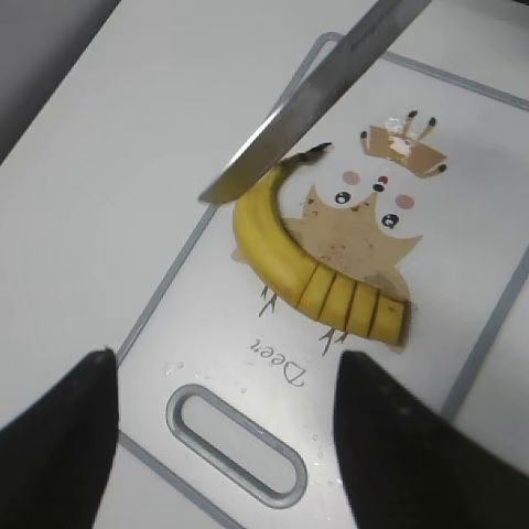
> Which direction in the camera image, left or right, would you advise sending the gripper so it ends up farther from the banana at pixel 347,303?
Left
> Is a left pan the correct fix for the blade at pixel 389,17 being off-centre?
No
